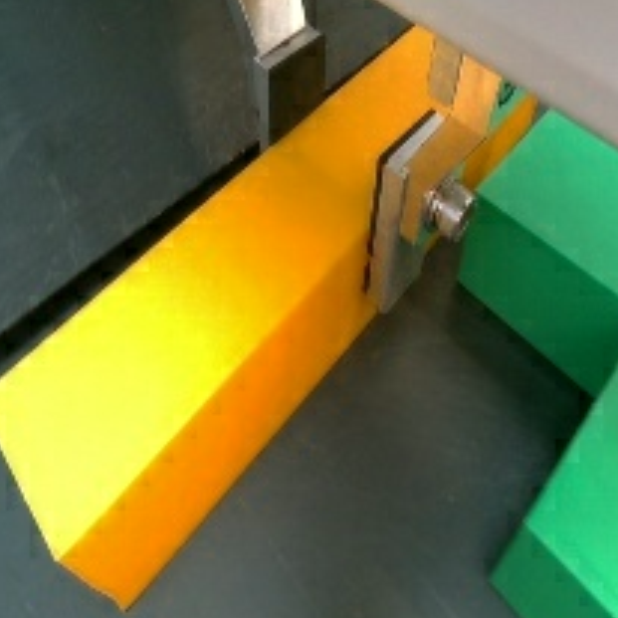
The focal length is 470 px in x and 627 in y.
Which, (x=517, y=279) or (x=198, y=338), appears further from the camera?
(x=517, y=279)

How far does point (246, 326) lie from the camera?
4.25 inches

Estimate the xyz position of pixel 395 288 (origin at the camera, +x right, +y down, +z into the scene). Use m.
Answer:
(0.025, -0.004, 0.134)

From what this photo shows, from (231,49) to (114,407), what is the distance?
0.414 feet

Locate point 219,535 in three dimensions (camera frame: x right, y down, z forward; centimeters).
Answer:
(-2.4, 4.5, 12.2)

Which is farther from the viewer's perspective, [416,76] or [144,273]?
[416,76]

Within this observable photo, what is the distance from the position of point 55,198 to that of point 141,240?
0.100 feet

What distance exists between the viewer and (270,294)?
11.2cm

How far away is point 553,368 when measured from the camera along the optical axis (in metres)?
0.142

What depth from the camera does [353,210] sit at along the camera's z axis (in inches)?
4.91

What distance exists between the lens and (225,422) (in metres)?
0.109

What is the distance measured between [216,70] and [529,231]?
12.2 centimetres

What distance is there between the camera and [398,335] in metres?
0.151

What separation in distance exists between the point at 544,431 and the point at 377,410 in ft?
0.156

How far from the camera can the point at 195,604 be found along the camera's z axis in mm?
115

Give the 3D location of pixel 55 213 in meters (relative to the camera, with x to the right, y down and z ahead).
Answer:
(-0.084, -0.024, 0.154)

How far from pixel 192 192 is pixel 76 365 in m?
0.093

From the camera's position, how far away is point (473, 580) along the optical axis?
11.4 centimetres

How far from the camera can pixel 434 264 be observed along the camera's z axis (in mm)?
165

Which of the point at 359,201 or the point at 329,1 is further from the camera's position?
the point at 329,1

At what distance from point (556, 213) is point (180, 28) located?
138 millimetres

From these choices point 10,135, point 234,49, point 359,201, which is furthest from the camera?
point 234,49

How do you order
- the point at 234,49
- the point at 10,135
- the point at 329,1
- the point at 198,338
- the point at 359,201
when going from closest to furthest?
1. the point at 198,338
2. the point at 359,201
3. the point at 10,135
4. the point at 234,49
5. the point at 329,1
